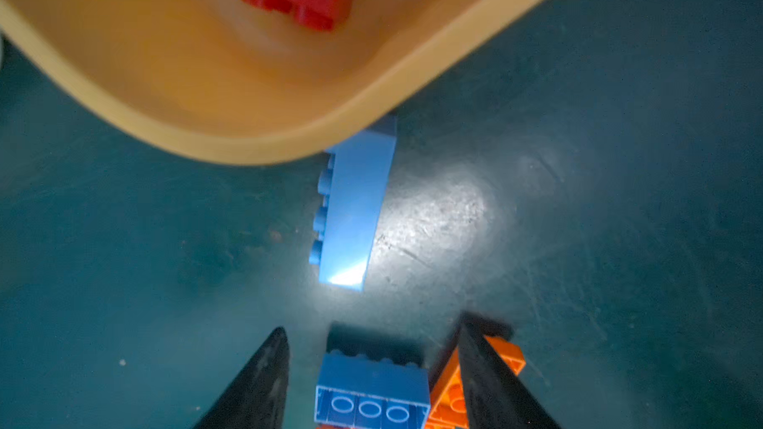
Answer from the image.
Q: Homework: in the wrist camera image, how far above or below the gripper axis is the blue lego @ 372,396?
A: down by 3.0 inches
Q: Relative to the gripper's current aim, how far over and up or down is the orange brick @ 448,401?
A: right by 2.0 inches, down by 3.9 inches
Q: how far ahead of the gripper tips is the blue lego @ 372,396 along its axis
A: 1.1 inches
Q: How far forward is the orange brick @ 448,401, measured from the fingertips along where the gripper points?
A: 1.6 inches
